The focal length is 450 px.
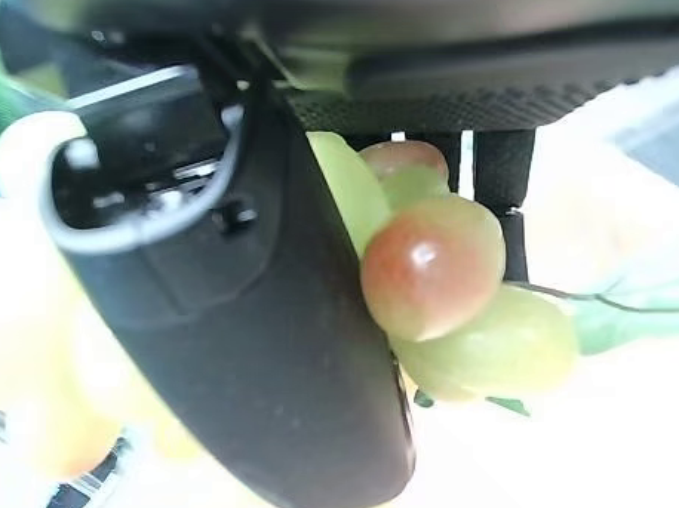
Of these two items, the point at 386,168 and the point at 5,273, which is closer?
the point at 5,273

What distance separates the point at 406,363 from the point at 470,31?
0.182 ft

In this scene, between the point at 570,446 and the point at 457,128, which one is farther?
the point at 570,446

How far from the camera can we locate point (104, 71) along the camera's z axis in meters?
0.06

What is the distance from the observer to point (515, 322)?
7.5cm

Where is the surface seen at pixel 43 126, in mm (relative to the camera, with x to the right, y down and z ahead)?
(-50, -22, 81)

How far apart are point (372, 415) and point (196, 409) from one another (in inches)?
1.22

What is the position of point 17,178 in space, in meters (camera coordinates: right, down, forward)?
(-0.055, -0.013, 0.081)

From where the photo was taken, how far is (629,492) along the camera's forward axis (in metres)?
0.26

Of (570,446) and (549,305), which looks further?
(570,446)

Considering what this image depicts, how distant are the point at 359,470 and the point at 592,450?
0.923 feet

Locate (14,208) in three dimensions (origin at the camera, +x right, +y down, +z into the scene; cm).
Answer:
(-5.4, -0.8, 7.9)

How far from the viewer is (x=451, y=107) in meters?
0.07

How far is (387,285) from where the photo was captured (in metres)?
0.07

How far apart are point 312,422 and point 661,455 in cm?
30.2

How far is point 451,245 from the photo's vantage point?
6.6 cm

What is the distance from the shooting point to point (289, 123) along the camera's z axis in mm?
62

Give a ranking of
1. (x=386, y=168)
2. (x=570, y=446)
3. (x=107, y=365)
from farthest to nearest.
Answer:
(x=570, y=446), (x=386, y=168), (x=107, y=365)

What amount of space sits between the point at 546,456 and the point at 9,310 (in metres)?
0.33

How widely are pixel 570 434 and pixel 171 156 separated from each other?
34.4 cm

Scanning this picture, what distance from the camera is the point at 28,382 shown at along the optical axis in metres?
0.08

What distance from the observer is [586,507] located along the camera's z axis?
26.9 cm

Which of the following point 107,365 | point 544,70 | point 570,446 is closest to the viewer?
point 544,70
